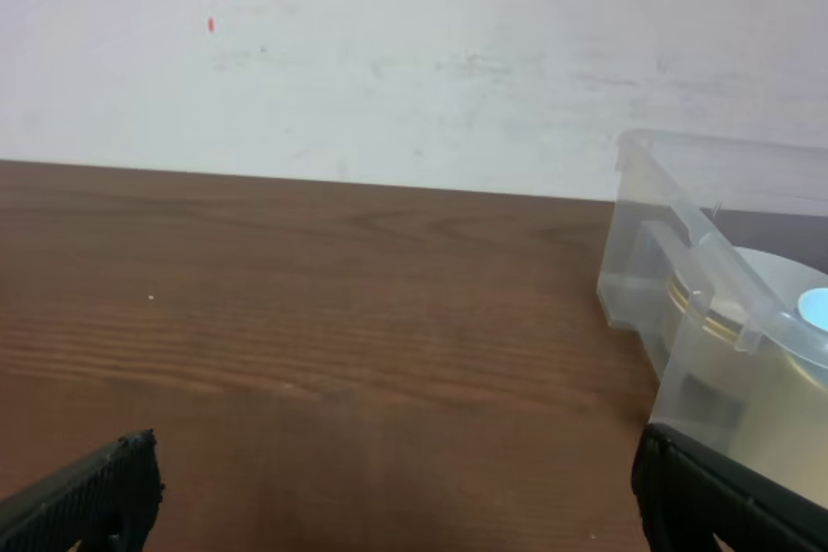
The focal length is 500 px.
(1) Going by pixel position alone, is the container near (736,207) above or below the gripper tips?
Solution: Above.
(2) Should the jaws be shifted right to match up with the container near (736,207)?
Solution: Yes.
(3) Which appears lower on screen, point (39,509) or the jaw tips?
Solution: Point (39,509).
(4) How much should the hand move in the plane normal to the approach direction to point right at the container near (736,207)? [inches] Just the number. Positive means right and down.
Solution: (11.5, 2.3)
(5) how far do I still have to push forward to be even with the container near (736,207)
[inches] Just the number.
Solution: 12.8
